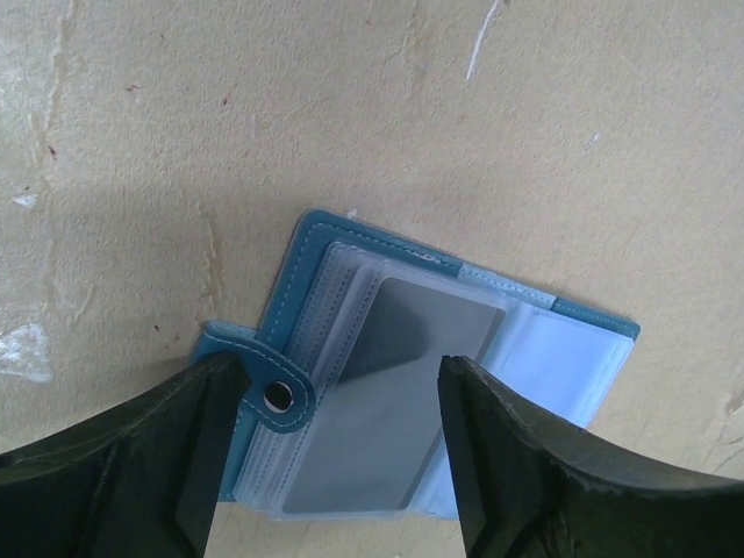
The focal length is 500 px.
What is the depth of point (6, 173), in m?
0.118
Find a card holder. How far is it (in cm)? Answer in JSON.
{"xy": [379, 307], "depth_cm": 15.8}
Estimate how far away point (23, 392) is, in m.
0.136
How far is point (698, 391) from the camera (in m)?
0.254
